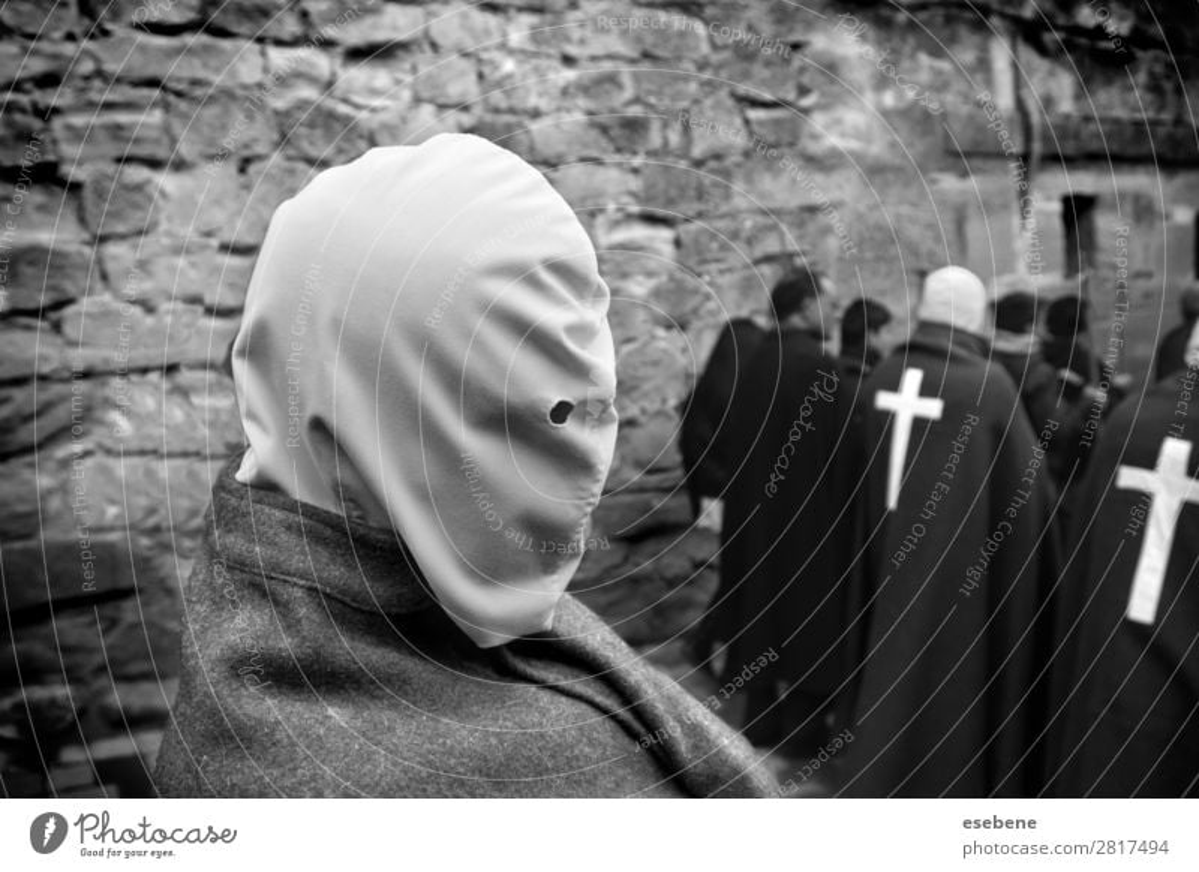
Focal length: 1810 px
For a 0.5 m opening, is the white hooded mask located at (436, 369) narrow enough? Yes or no?

Yes.

Find the depth of the white hooded mask located at (436, 369). Use meters. No need to be exact.

Roughly 1.02 m.

Report the point-to-point distance between the dark robe located at (406, 683) and the collar of gray coat located at (315, 547). Use meters. No need to be exact.

~0.10 m

